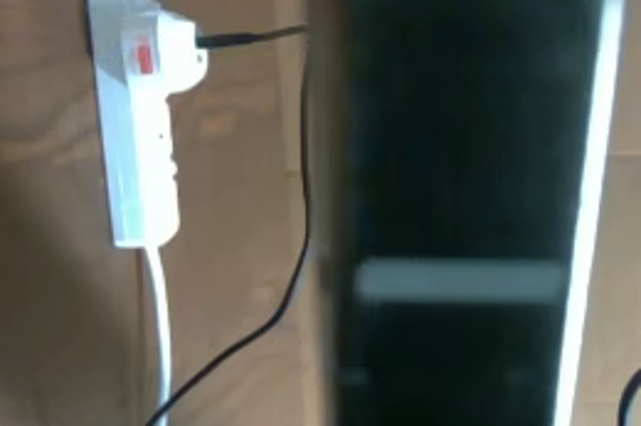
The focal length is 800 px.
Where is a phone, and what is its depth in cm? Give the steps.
Location: (459, 156)
Edge pixels: (326, 190), (592, 190)
Size in the image = 592 - 326 = 266 px
Real size: about 1.6 cm
Depth = focal length * real size / size in the image = 800 * 1.6 / 266 = 4.8 cm
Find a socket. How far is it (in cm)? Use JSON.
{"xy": [131, 84], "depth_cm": 50.8}
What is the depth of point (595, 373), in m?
0.938
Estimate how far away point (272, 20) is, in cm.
94.8
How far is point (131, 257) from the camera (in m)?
0.558
